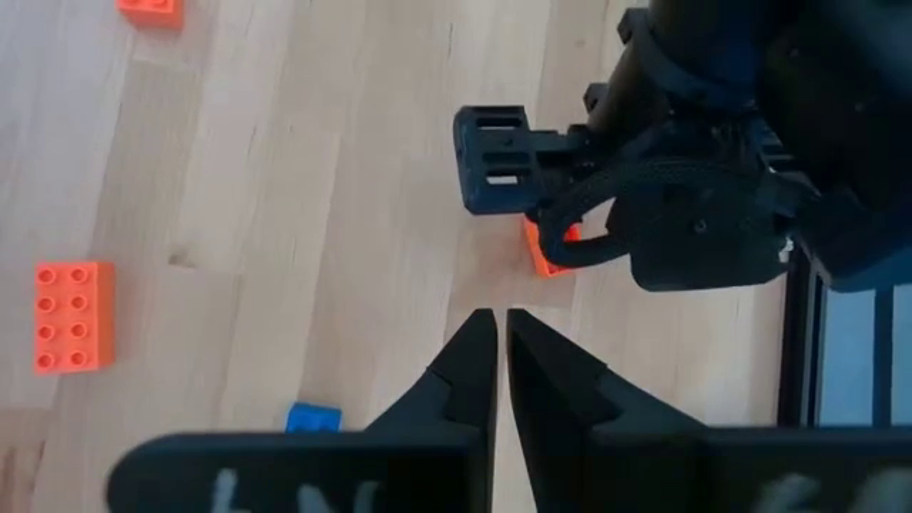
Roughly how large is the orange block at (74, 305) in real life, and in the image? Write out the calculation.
True size ≈ 6.3 cm
Edge pixels: (74, 262), (74, 371)
Size in the image = 371 − 262 = 109 px
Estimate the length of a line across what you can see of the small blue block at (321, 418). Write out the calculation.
True size ≈ 3.3 cm
Edge pixels: (288, 418), (341, 418)
Size in the image = 341 − 288 = 53 px
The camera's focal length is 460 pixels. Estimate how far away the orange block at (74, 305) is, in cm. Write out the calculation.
Distance = focal length × true size ÷ size in the image = 460 × 6.3 ÷ 109 = 26.6 cm
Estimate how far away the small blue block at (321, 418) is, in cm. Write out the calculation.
Distance = focal length × true size ÷ size in the image = 460 × 3.3 ÷ 53 = 28.6 cm
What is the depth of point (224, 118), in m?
0.312
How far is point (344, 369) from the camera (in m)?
0.317
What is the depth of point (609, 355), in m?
0.357
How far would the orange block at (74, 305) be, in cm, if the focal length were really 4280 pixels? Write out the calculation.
Distance = focal length × true size ÷ size in the image = 4280 × 6.3 ÷ 109 = 247.4 cm
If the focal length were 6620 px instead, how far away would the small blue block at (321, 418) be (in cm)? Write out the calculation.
Distance = focal length × true size ÷ size in the image = 6620 × 3.3 ÷ 53 = 412.2 cm
